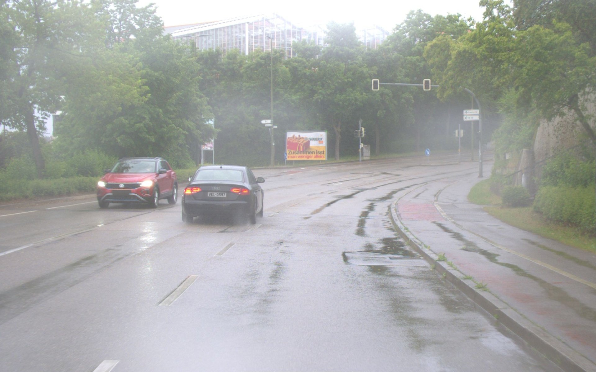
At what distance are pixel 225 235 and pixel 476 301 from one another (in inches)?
376

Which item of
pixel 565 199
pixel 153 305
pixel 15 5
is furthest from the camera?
pixel 15 5

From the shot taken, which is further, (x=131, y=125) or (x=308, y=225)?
(x=131, y=125)

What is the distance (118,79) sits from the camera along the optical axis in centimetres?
3756

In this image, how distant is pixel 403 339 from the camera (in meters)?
9.25

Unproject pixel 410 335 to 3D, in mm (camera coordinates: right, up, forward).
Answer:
(1004, -1339, 9330)

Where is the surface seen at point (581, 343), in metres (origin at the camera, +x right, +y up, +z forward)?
(2.26, -1.27, 8.42)

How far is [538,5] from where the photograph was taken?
24.0m

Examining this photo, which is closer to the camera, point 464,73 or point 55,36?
point 464,73

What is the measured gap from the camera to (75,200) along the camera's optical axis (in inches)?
1397

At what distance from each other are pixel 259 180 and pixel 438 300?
12994 mm

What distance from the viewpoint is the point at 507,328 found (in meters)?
10.2

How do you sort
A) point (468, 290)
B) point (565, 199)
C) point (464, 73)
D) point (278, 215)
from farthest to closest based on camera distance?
1. point (278, 215)
2. point (565, 199)
3. point (464, 73)
4. point (468, 290)

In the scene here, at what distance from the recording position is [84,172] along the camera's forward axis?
41.0 meters

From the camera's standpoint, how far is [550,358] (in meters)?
8.34

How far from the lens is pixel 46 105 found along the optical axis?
36.7m

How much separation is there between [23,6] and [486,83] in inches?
892

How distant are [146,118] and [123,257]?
3302cm

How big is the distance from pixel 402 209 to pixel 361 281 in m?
17.6

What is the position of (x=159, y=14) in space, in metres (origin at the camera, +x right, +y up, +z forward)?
(-6.60, 8.04, 51.36)

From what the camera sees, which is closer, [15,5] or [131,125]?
[15,5]

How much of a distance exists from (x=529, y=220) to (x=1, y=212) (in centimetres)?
1374

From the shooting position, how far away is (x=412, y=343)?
8910 millimetres
